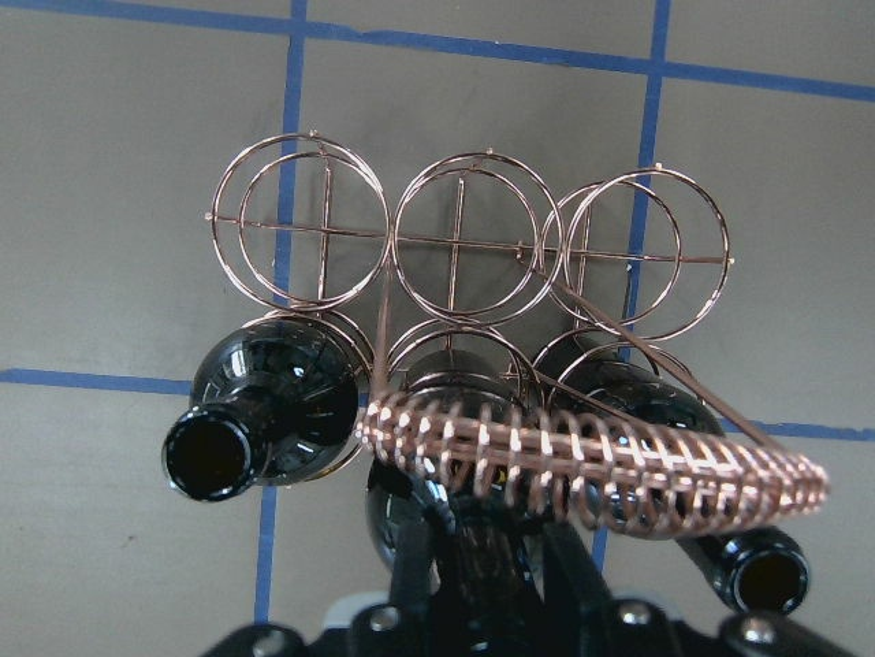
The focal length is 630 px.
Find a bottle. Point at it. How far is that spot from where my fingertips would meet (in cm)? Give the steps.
Where the fingertips would meet: at (488, 562), depth ≈ 16.0 cm
Bottle: at (268, 420), depth ≈ 19.3 cm
Forward = object depth − fingertip depth = 19.3 − 16.0 = 3.3 cm
Right of the fingertips ≈ -6.5 cm
Down from the fingertips ≈ -3.1 cm
Total distance = √(forward² + right² + down²) = √(3.3² + (-6.5)² + (-3.1)²) = 7.9 cm
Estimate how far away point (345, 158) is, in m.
0.409
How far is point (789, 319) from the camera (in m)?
0.443
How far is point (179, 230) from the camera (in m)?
0.410
